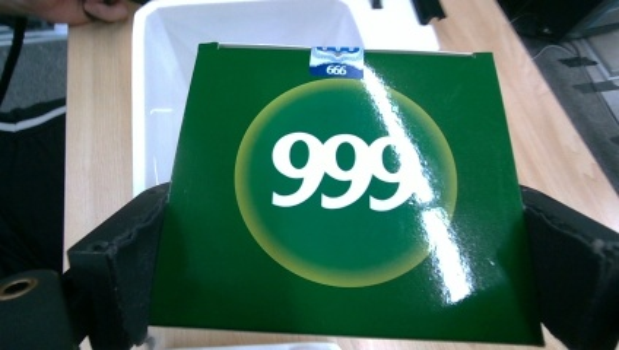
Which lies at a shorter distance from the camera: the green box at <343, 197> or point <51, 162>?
The green box at <343, 197>.
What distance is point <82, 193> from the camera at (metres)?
0.314 metres.
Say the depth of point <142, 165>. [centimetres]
19.9 centimetres.
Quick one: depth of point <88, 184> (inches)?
12.5 inches.
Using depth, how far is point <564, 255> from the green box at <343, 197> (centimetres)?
5.0 centimetres.
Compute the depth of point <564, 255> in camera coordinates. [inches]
2.7 inches.
